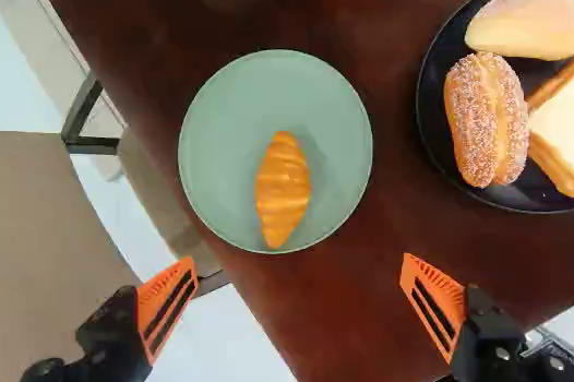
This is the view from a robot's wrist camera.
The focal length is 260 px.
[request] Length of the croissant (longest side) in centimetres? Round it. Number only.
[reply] 14
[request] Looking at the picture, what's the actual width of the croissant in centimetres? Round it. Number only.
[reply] 7
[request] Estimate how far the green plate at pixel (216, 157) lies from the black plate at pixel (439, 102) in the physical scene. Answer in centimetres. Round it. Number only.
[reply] 29
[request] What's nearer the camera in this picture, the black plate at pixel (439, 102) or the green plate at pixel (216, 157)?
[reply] black plate
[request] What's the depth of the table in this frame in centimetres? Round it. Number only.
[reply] 34
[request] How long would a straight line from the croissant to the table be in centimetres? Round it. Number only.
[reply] 19
